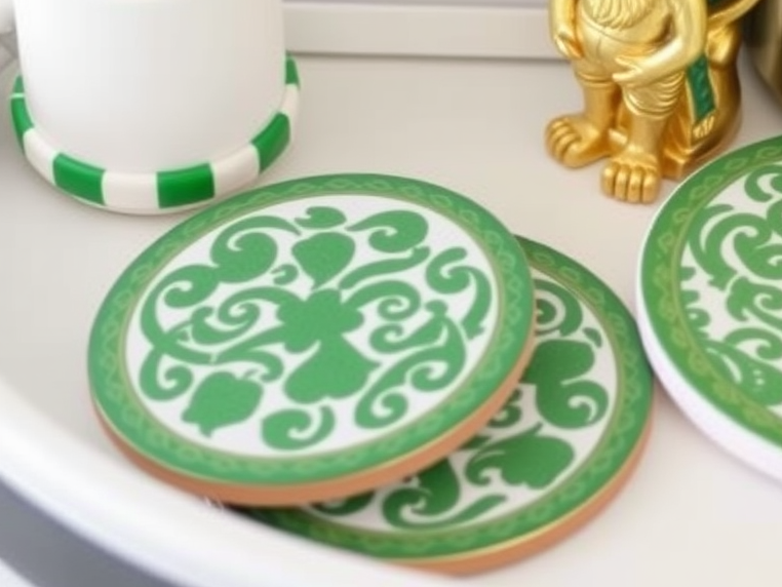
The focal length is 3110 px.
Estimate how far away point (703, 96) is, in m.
0.77
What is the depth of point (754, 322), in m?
0.71
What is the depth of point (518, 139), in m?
0.80
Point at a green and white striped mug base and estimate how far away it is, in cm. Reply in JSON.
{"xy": [157, 184], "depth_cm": 75.0}
